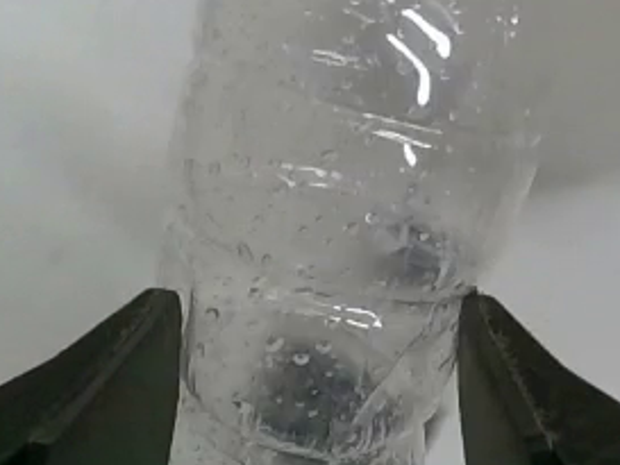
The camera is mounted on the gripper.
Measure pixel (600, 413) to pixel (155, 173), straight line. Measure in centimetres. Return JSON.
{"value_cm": 27.3}
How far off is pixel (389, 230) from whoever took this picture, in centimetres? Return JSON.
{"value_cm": 14.7}
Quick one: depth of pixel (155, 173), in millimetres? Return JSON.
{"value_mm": 347}
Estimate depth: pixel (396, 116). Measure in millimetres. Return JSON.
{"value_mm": 145}
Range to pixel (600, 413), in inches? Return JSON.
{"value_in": 3.7}
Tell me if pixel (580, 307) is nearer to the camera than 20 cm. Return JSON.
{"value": false}
